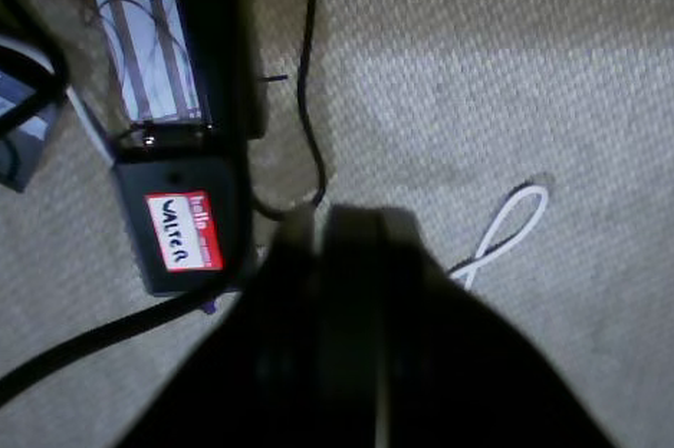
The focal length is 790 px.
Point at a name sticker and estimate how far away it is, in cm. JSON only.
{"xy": [181, 229], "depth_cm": 67.4}
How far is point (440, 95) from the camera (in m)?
0.69
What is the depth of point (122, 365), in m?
0.90
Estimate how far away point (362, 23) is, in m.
0.65
